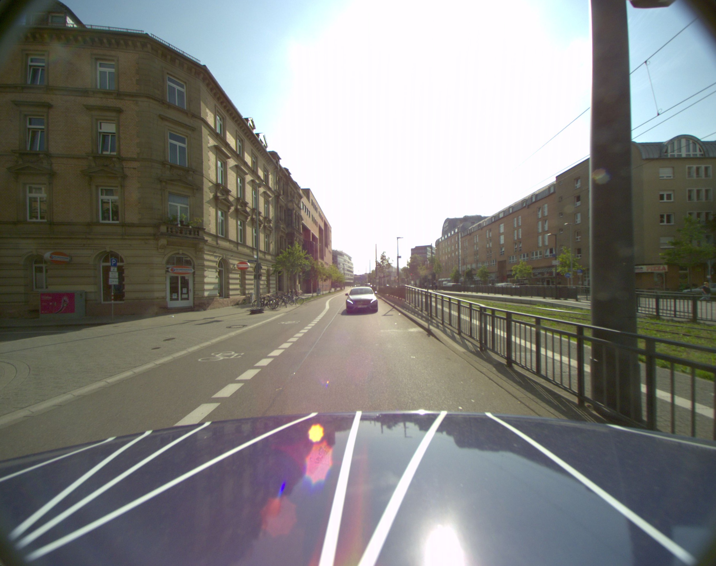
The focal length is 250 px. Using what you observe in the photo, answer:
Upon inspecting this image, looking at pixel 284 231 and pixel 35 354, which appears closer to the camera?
pixel 35 354

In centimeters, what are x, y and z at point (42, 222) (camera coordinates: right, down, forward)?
(-1770, -350, 1404)

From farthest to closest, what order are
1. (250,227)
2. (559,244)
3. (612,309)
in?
1. (559,244)
2. (250,227)
3. (612,309)

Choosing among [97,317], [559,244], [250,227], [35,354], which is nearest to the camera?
[35,354]

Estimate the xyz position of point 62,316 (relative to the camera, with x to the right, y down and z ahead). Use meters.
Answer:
(-15.90, 1.66, 13.48)

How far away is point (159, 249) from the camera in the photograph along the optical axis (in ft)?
48.3

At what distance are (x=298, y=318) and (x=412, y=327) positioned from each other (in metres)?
6.58

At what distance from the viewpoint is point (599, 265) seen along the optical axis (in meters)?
2.68

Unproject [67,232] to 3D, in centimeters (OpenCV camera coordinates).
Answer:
(-1631, -298, 1406)

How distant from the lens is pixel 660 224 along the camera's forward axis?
29.8 meters

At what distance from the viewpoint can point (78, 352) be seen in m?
7.12

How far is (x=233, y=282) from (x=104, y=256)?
7539mm

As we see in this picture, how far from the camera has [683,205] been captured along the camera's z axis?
29761mm

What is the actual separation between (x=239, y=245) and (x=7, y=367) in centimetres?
1635

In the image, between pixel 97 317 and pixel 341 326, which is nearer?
pixel 341 326

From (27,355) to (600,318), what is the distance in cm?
1257

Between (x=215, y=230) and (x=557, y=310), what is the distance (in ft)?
73.9

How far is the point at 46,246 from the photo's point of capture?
13.9 m

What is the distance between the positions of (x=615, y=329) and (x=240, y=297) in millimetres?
22723

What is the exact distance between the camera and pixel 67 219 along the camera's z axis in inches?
554

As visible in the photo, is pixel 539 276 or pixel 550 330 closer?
pixel 550 330

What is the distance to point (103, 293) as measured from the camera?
1479 cm

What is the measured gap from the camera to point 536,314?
1242cm
